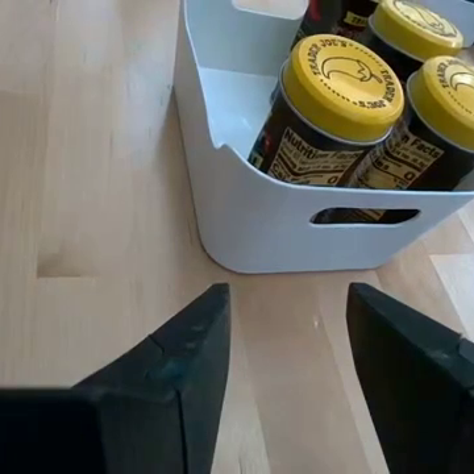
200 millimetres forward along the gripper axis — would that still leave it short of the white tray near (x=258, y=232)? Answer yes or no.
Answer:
no
